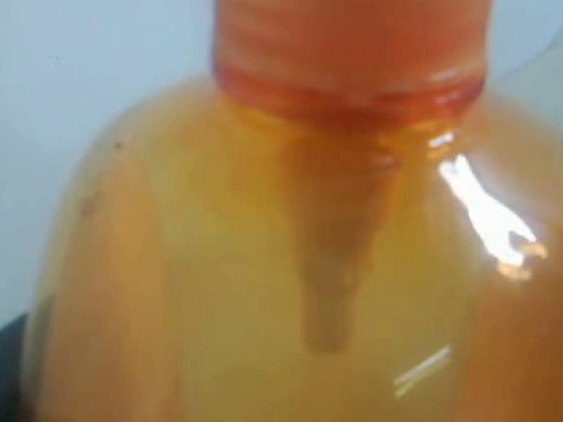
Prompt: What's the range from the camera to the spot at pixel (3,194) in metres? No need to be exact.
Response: 0.43 m.

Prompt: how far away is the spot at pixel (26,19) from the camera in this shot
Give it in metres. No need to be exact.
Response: 0.38 m.

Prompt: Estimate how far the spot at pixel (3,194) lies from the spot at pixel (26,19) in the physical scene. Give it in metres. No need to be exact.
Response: 0.12 m.

